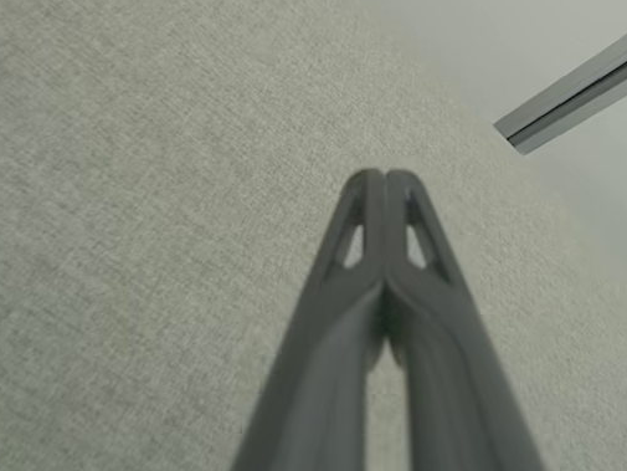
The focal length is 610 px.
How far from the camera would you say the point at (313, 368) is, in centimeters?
7.0 cm

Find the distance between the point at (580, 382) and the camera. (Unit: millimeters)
312 mm

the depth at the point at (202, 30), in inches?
9.9 in

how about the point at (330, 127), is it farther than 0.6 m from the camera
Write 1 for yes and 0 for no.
0

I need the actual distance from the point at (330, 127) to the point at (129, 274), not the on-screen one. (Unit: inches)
4.9 in

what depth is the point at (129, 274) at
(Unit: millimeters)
184 mm

